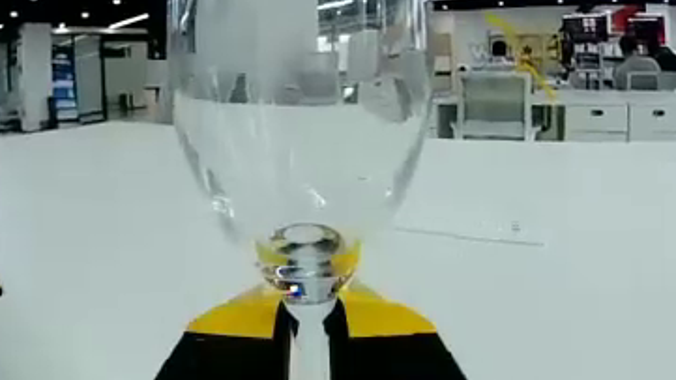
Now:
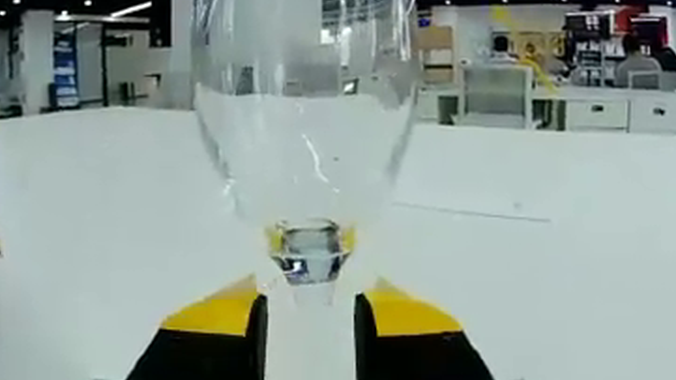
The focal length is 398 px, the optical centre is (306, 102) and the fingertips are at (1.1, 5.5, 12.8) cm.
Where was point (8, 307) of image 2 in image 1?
[12, 339]
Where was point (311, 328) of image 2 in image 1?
[309, 350]
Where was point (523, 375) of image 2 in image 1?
out of view
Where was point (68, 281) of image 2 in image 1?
[70, 315]
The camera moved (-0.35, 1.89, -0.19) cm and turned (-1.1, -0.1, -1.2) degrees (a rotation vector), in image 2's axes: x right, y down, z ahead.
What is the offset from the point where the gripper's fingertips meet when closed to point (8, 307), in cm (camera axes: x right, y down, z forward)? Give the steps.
Match in image 1: (12, 339)
Lens distortion: too large to triangulate
Estimated depth ≈ 20.3 cm
Right of the camera ≈ -22.1 cm
Down from the camera ≈ 15.2 cm
From the fingertips = (right, down, depth) − fingertips = (-22.1, 15.2, 20.3) − (1.1, 5.5, 12.8) = (-23.2, 9.7, 7.5) cm
Would closing now pinch that exact spot? no
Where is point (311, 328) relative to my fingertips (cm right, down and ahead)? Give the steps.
Match in image 1: (309, 350)
Lens distortion: too large to triangulate
Estimated depth ≈ 22.6 cm
Right of the camera ≈ 0.3 cm
Down from the camera ≈ 14.5 cm
From the fingertips = (right, down, depth) − fingertips = (0.3, 14.5, 22.6) − (1.1, 5.5, 12.8) = (-0.8, 9.0, 9.8) cm
Would closing now pinch that exact spot? no
